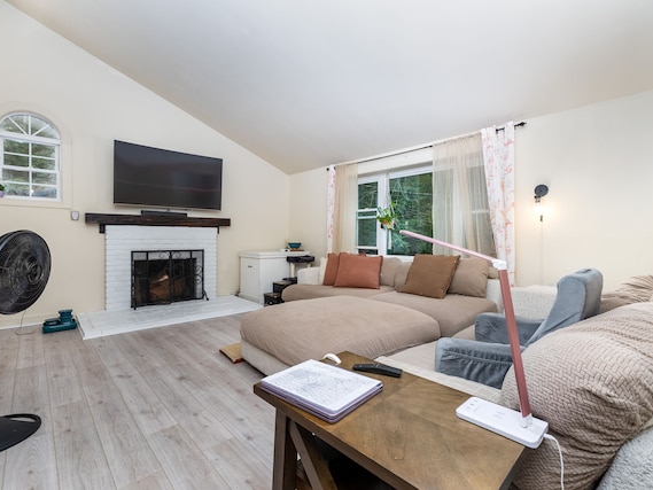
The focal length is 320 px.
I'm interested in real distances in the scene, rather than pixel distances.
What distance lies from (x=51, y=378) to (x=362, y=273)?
2885 mm

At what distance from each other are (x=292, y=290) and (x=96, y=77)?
3.61 meters

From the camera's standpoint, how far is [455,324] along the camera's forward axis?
2.57m

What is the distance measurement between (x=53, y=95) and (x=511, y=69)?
4.86m

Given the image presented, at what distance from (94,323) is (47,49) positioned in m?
3.19

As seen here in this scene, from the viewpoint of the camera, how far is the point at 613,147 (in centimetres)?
254

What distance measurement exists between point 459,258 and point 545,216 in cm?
88

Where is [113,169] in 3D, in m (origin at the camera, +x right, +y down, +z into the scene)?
(-2.74, -0.97, 4.21)

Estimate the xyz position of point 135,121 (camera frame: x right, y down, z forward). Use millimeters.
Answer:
(-2534, -1654, 4356)

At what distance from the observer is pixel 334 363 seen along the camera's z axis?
116cm

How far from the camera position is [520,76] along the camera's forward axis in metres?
2.55

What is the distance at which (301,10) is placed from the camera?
2.58 metres

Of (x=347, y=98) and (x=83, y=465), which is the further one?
(x=347, y=98)

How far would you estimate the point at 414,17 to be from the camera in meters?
2.33

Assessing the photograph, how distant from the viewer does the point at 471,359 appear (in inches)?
49.3

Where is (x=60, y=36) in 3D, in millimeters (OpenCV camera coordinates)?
(-3125, -2458, 3879)

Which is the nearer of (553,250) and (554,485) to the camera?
(554,485)

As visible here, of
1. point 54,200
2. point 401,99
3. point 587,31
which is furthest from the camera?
point 54,200

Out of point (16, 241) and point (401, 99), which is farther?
point (401, 99)

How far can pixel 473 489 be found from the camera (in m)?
0.55

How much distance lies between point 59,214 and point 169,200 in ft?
3.86

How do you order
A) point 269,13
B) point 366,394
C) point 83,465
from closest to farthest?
point 366,394 → point 83,465 → point 269,13

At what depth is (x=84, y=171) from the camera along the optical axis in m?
4.03
